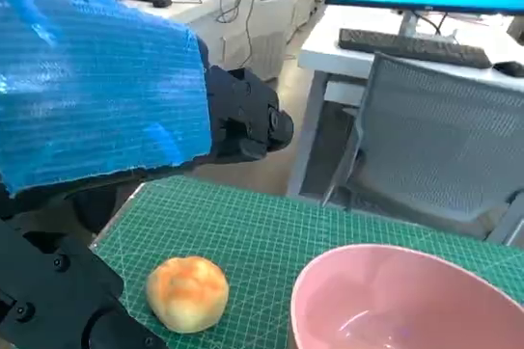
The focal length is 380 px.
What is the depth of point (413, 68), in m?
0.876
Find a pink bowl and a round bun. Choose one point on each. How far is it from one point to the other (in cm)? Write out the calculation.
Pink bowl: pixel (406, 348), depth ≈ 34.7 cm
Round bun: pixel (188, 286), depth ≈ 33.9 cm
Difference across the image ≈ 20.9 cm
Depth difference = 34.7 - 33.9 = 0.8 cm
Total distance = sqrt(difference across the image^2 + depth difference^2) = sqrt(20.9^2 + 0.8^2) = 20.9 cm
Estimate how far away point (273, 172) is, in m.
2.007
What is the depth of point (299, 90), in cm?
299.2
